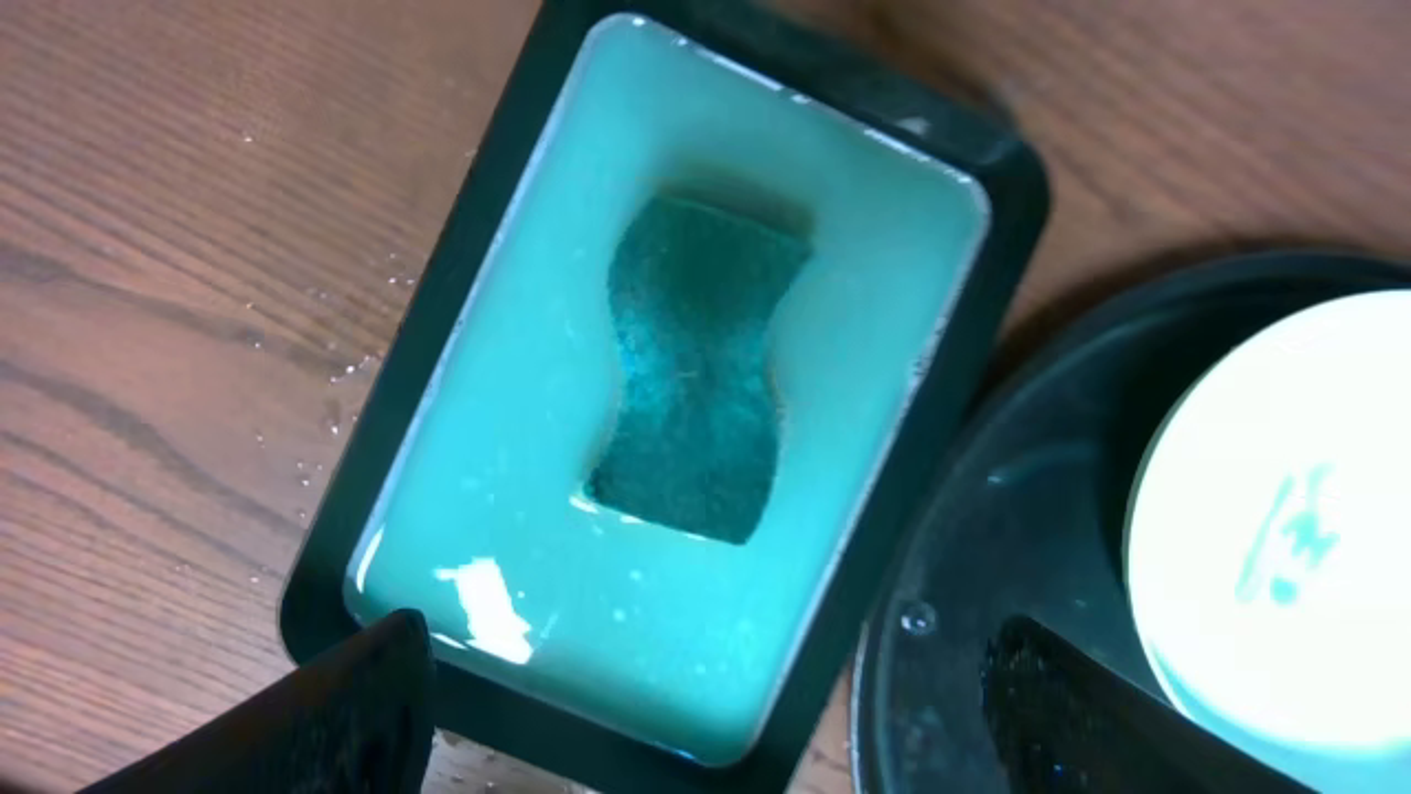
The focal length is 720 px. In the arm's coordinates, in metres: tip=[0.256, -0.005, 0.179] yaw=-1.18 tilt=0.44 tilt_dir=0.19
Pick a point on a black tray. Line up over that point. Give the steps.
Black tray: pixel (1010, 554)
Where the gripper would land: (664, 482)
Offset right in the image ≈ 0.142 m
Offset up in the image ≈ -0.034 m
Image right, in the arm's axes = (cos(yaw), sin(yaw)) = (cos(-1.18), sin(-1.18)) = (0.381, -0.925)
Image up, in the arm's axes = (-sin(yaw), cos(yaw)) = (0.925, 0.381)
Move = offset right × image right + offset up × image up = 0.142 × (0.381, -0.925) + (-0.034) × (0.925, 0.381) = (0.023, -0.144) m
Goal = tip + move = (0.256, -0.005) + (0.023, -0.144) = (0.279, -0.149) m
Length of the move = √(0.023² + (-0.144)²) = 0.146 m
Lined up to begin with (within 0.02 m)? 0.146 ≥ 0.02, so no
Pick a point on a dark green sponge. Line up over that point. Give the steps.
Dark green sponge: pixel (708, 265)
Where the gripper would land: (664, 482)
Offset right in the image ≈ 0.014 m
Offset up in the image ≈ 0.076 m
Image right, in the arm's axes = (cos(yaw), sin(yaw)) = (cos(-1.18), sin(-1.18)) = (0.381, -0.925)
Image up, in the arm's axes = (-sin(yaw), cos(yaw)) = (0.925, 0.381)
Move = offset right × image right + offset up × image up = 0.014 × (0.381, -0.925) + 0.076 × (0.925, 0.381) = (0.076, 0.016) m
Goal = tip + move = (0.256, -0.005) + (0.076, 0.016) = (0.332, 0.011) m
Length of the move = √(0.076² + 0.016²) = 0.078 m
Lined up to begin with (within 0.02 m)? 0.078 ≥ 0.02, so no
